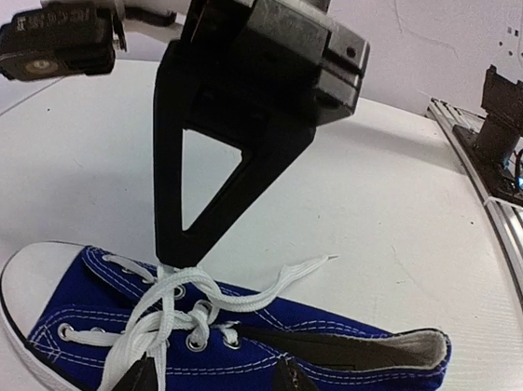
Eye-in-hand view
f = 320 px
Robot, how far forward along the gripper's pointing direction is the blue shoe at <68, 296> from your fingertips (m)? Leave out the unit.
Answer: 0.056
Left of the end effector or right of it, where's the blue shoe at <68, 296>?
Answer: left
